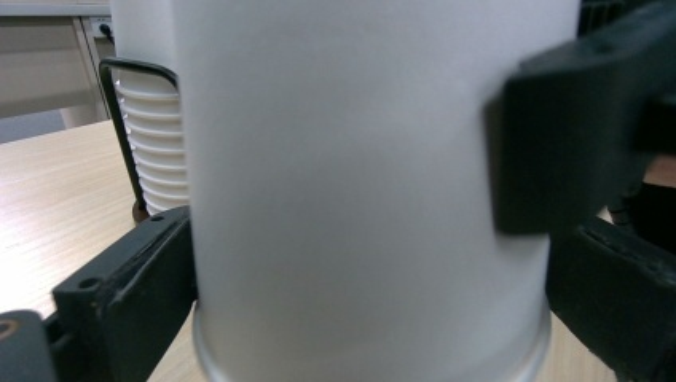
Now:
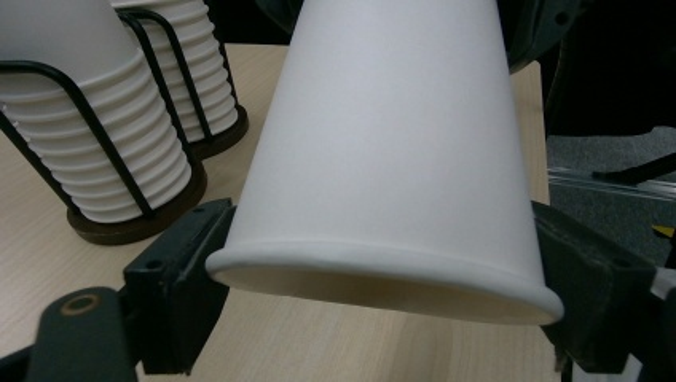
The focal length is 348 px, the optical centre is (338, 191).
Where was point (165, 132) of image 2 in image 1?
hidden
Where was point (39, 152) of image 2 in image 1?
[133, 144]
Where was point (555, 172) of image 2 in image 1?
hidden
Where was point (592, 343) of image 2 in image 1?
on the gripper
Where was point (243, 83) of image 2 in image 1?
hidden
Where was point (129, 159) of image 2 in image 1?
hidden
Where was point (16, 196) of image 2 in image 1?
[95, 180]
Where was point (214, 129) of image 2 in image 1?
hidden
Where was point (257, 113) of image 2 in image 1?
hidden
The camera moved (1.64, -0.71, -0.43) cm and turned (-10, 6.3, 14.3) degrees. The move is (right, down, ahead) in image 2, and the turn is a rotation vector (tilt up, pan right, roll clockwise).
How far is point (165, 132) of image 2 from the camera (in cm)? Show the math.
Match in image 1: hidden, so can't triangulate
Depth ≈ 24.6 cm
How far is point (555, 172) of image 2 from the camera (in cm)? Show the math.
Match in image 1: hidden, so can't triangulate
Depth ≈ 107.8 cm
